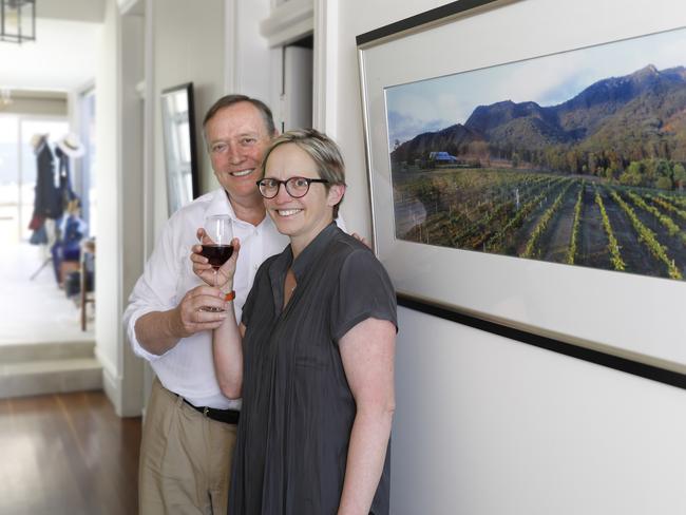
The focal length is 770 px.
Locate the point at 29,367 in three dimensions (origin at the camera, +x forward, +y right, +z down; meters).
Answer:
(6.80, -2.79, 0.98)

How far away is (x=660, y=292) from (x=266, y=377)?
2.76ft

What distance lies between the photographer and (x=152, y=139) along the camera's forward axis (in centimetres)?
486

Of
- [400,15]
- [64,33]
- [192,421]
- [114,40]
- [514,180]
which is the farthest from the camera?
[64,33]

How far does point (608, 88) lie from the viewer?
1258mm

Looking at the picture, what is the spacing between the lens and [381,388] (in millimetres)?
1534

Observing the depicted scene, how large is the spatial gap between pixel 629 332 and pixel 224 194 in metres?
1.29

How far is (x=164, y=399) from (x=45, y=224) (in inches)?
452

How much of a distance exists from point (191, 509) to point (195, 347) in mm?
481

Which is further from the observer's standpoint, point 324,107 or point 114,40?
point 114,40

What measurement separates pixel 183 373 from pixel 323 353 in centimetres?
81

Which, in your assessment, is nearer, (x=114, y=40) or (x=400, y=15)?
(x=400, y=15)

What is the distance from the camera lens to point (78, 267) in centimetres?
1057

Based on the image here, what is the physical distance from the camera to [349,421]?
1.60 meters

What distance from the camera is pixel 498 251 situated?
158cm

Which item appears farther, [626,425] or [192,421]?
[192,421]

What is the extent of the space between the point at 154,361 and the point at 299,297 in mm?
801

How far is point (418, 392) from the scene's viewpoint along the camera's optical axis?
1.92 meters

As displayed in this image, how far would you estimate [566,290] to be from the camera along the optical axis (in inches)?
54.9

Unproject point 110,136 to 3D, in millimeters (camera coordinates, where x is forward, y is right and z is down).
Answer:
(6371, -1936, -1005)

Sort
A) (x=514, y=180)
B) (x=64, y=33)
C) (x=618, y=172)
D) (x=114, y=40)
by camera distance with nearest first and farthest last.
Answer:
(x=618, y=172)
(x=514, y=180)
(x=114, y=40)
(x=64, y=33)

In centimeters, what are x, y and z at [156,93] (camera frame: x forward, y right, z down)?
(474, -115, -102)

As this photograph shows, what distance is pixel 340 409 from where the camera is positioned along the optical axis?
1588 millimetres
